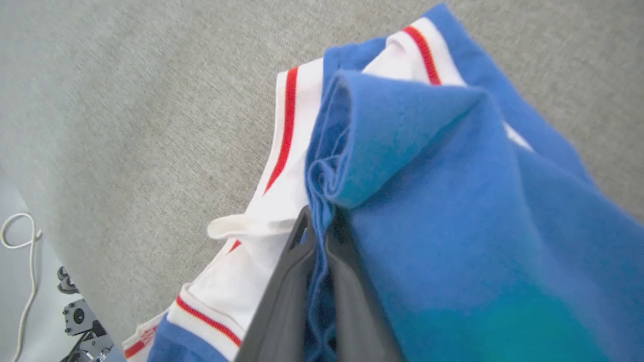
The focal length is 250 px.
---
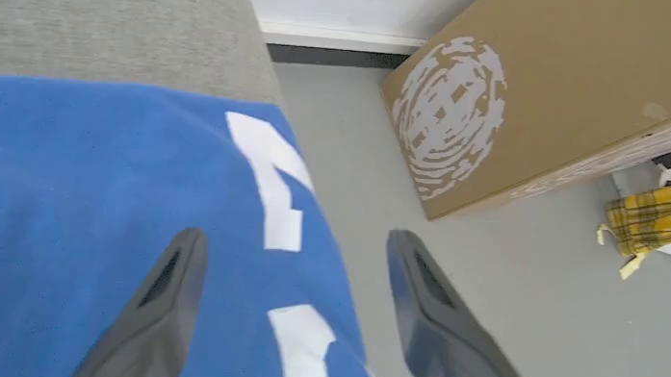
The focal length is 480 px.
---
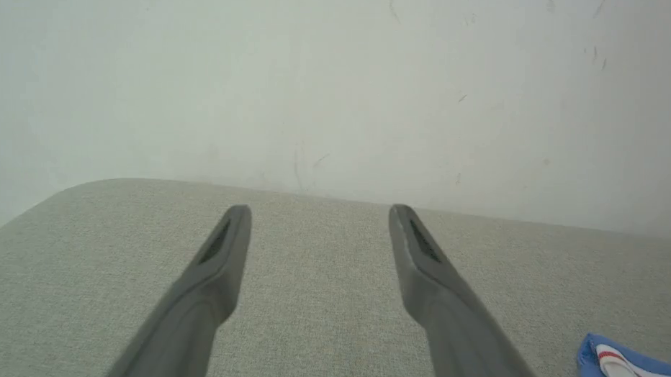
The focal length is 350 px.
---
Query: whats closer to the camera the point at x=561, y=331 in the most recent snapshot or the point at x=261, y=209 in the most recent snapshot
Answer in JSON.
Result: {"answer": "point at x=561, y=331 in the most recent snapshot"}
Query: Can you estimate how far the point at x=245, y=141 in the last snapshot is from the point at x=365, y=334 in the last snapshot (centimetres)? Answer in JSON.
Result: {"answer_cm": 41.1}
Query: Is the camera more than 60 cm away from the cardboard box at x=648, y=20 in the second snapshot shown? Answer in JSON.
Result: {"answer": false}
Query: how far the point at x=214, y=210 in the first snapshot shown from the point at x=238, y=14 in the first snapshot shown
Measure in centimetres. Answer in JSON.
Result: {"answer_cm": 11.1}
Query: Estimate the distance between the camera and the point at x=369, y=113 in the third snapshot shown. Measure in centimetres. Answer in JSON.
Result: {"answer_cm": 54.2}
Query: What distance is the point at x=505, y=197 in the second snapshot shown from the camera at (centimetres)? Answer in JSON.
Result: {"answer_cm": 67.3}
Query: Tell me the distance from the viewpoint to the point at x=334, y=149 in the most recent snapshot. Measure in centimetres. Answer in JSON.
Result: {"answer_cm": 57.7}
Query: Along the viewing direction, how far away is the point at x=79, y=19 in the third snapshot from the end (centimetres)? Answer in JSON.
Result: {"answer_cm": 16.0}
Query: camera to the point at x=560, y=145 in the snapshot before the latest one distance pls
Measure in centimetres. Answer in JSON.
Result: {"answer_cm": 55.1}
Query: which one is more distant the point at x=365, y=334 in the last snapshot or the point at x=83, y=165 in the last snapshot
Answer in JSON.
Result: {"answer": "point at x=83, y=165 in the last snapshot"}
